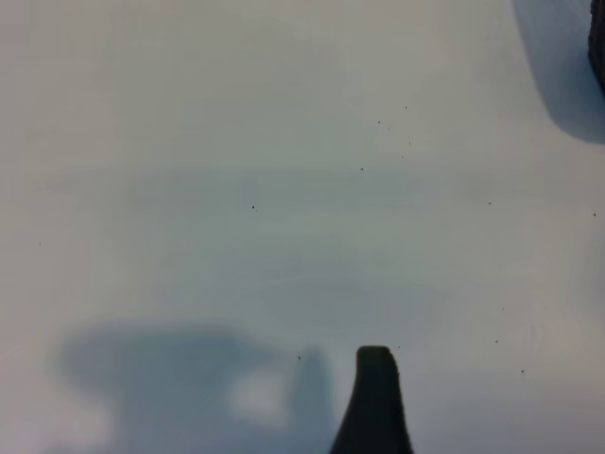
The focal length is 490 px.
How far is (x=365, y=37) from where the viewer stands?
451mm

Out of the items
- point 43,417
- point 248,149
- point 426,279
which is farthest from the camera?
point 248,149

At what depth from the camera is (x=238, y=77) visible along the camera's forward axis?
0.423m

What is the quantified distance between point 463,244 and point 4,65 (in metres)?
0.408

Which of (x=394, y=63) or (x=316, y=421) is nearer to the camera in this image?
(x=316, y=421)

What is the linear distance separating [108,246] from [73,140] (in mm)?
103

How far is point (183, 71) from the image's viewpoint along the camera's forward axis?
425 millimetres

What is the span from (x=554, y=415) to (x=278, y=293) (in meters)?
0.182

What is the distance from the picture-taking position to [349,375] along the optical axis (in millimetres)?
301

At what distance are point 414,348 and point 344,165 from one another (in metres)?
0.146

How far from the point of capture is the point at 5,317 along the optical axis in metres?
0.315

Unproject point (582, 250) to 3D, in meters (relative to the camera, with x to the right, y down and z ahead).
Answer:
(0.194, 0.025, 0.347)

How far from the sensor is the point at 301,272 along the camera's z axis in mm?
334

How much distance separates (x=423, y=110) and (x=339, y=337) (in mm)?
206

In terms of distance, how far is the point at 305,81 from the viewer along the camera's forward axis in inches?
16.63

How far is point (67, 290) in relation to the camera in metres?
0.325

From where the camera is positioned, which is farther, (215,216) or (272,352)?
(215,216)

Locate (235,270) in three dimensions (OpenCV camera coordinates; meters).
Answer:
(-0.050, 0.038, 0.334)

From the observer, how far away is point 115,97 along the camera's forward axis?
0.409 meters

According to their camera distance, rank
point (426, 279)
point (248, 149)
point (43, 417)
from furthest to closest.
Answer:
point (248, 149), point (426, 279), point (43, 417)

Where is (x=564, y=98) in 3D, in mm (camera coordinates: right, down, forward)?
(218, -98, 419)

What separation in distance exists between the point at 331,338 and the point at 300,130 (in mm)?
171

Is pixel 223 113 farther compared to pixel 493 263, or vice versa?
pixel 223 113
